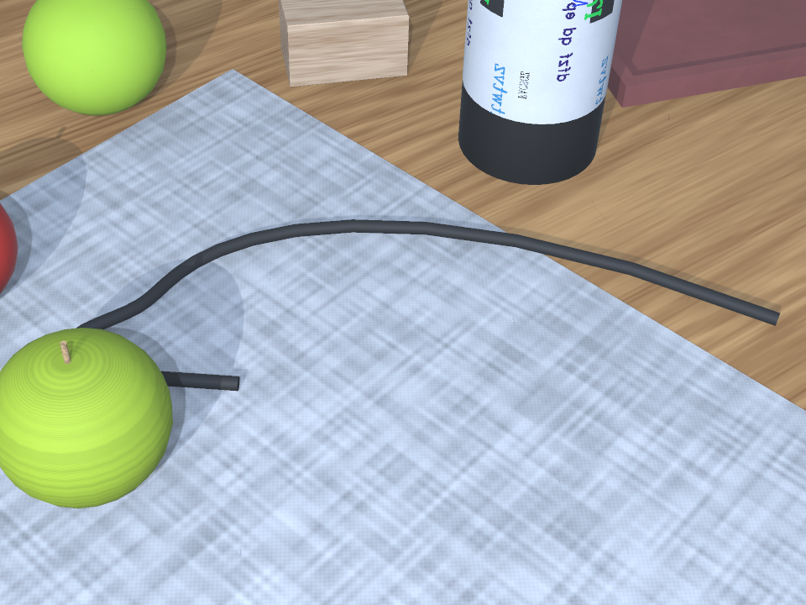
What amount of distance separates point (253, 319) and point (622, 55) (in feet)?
0.974

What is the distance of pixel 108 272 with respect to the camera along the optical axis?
616mm

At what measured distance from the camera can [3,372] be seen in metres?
0.495

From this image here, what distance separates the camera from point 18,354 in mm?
497

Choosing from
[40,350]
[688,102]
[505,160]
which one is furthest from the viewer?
[688,102]

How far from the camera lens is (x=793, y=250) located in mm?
641

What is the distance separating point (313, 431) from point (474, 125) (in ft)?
0.662

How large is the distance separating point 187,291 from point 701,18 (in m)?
0.375

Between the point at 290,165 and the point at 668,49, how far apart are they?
0.245m

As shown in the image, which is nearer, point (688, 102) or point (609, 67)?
point (609, 67)

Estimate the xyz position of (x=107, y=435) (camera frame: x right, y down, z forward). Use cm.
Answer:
(-11.1, 5.0, 47.9)

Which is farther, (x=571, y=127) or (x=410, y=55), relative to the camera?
(x=410, y=55)

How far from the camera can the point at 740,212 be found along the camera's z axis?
0.661 meters

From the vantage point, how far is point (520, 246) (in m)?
0.632

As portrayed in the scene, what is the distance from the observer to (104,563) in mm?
501

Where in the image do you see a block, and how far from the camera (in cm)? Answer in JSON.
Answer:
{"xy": [343, 39], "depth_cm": 71.1}

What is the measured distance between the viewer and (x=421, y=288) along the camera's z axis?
2.014 ft

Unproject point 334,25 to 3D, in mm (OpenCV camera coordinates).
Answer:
(-38, -153, 703)
